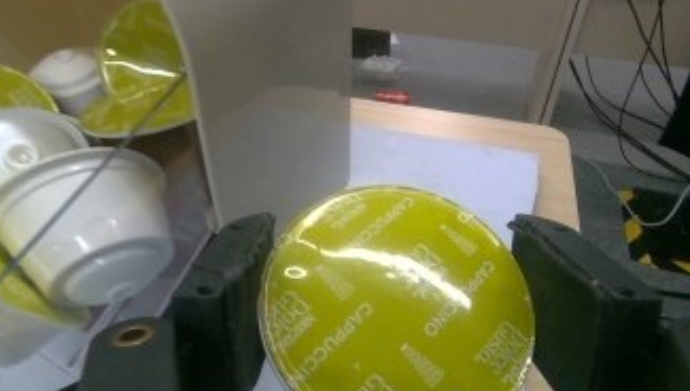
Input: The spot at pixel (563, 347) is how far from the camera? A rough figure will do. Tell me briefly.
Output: Looks like 80 mm.
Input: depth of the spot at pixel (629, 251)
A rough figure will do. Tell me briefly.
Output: Roughly 1233 mm.
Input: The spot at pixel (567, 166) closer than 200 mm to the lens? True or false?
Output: False.
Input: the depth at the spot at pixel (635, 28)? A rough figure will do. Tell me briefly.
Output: 1380 mm, roughly.
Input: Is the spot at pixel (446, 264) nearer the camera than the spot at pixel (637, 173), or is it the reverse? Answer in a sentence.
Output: The nearer one is the spot at pixel (446, 264).
